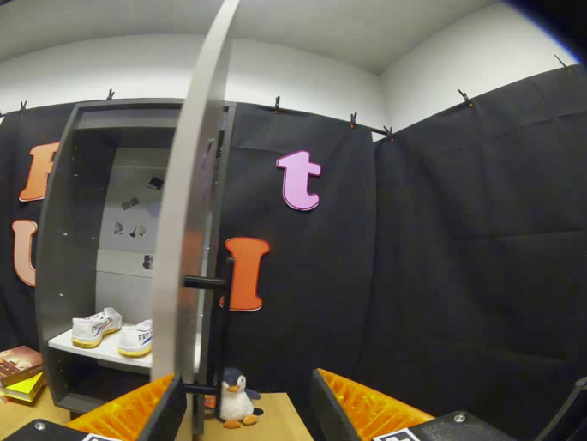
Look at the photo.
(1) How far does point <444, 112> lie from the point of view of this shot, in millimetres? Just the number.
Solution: 905
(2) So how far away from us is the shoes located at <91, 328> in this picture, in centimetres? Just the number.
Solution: 43.0
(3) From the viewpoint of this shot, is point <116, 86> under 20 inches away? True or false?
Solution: False.
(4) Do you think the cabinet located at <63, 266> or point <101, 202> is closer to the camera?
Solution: cabinet located at <63, 266>
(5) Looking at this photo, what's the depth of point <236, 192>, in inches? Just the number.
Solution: 37.9
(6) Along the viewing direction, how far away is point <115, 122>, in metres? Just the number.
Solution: 0.499
